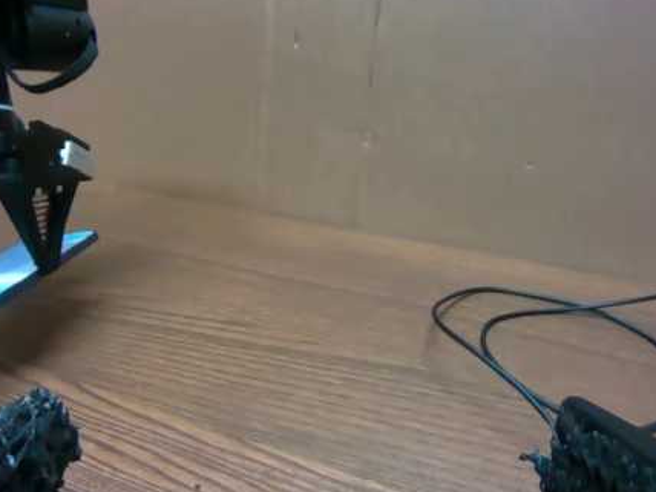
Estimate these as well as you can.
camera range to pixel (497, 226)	0.607 m.
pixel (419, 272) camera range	0.560 m.
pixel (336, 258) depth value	0.578 m.
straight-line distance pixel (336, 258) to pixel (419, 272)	0.095 m.
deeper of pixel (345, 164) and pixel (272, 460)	Pixel (345, 164).
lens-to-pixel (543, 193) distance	0.577 m.
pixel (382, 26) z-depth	0.565 m.
